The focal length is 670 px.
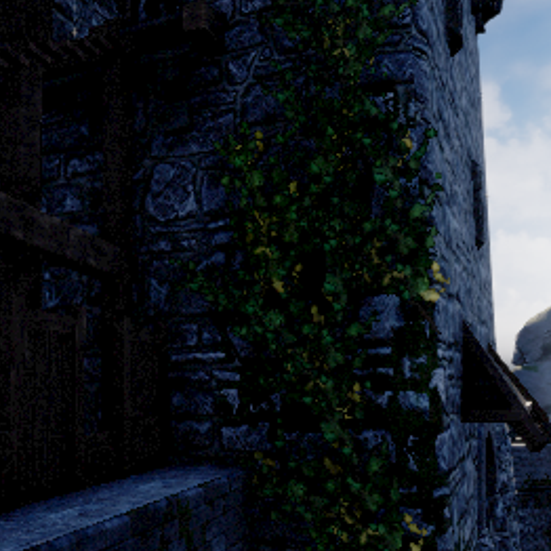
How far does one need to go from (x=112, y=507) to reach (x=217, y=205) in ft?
14.1

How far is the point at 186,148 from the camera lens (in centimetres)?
869

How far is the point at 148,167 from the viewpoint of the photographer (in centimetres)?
885

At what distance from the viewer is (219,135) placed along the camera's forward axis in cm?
854

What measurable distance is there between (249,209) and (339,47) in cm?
213

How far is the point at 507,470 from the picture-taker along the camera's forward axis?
14.8 metres

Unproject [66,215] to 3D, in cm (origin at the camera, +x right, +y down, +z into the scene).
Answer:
(-300, -83, 924)

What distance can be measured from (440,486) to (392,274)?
7.58 feet

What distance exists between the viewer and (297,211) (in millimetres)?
7839

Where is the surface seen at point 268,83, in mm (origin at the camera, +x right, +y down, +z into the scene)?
(-153, -2329, 8405)

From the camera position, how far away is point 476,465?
1032cm

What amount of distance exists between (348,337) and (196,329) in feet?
6.22

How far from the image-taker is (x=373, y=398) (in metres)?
7.42

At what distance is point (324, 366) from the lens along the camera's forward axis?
761 cm

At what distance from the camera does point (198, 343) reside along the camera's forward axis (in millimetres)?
8236

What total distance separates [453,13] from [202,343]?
20.3 feet

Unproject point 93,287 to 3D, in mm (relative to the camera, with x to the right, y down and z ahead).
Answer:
(-2515, 169, 8903)

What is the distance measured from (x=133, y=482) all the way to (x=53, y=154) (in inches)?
203
